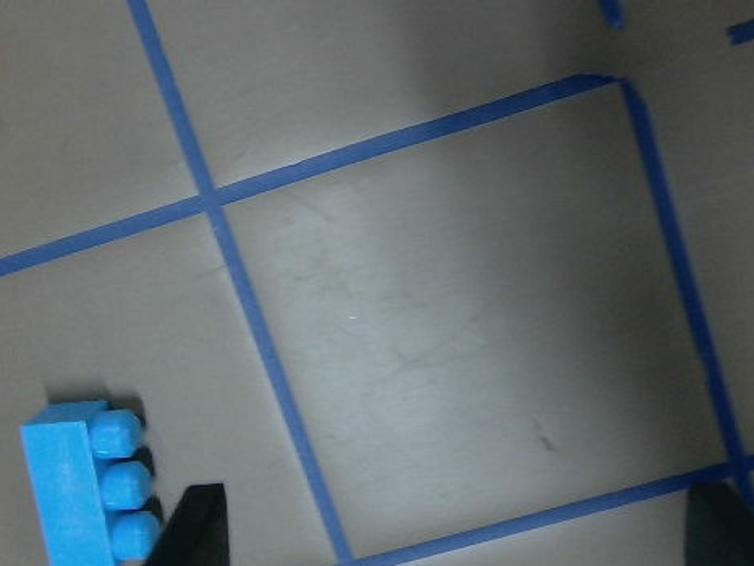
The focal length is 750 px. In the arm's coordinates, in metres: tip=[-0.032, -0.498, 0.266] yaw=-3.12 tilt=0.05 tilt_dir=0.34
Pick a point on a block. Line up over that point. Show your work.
Block: pixel (91, 490)
Where the gripper would land: (449, 263)
Offset right in the picture ≈ -0.204 m
Offset up in the picture ≈ -0.124 m
Picture right, in the arm's axes = (cos(yaw), sin(yaw)) = (cos(-3.12), sin(-3.12)) = (-1.000, -0.022)
Picture up, in the arm's axes = (-sin(yaw), cos(yaw)) = (0.022, -1.000)
Move = offset right · picture right + offset up · picture up = -0.204 · (-1.000, -0.022) + (-0.124) · (0.022, -1.000) = (0.201, 0.128) m
Target = tip + move = (-0.032, -0.498) + (0.201, 0.128) = (0.169, -0.370) m
Distance to move = √(0.201² + 0.128²) = 0.238 m
Lined up to begin with (within 0.02 m)? 0.238 ≥ 0.02, so no
